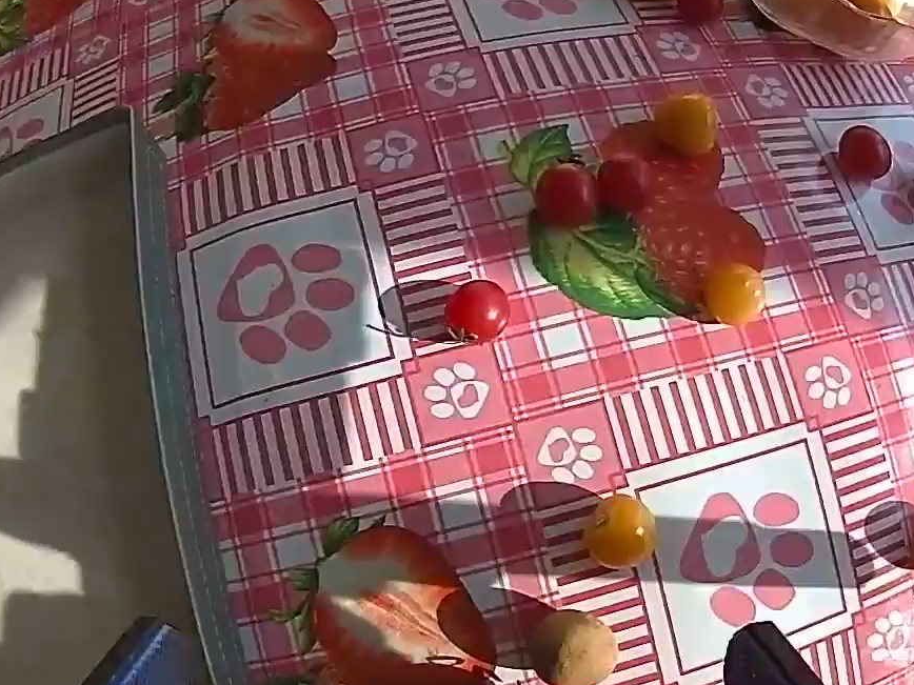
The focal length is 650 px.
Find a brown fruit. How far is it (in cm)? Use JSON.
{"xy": [570, 646], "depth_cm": 17.4}
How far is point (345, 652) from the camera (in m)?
0.199
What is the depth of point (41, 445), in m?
0.211
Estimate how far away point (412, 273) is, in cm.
21.7
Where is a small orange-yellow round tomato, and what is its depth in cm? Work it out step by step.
Position in the image: (622, 527)
Edges: (619, 494), (619, 567)
Apparent size = 567 - 494 = 73 px
Real size ~ 2.2 cm
Depth = focal length * real size / apparent size = 650 * 2.2 / 73 = 19.6 cm
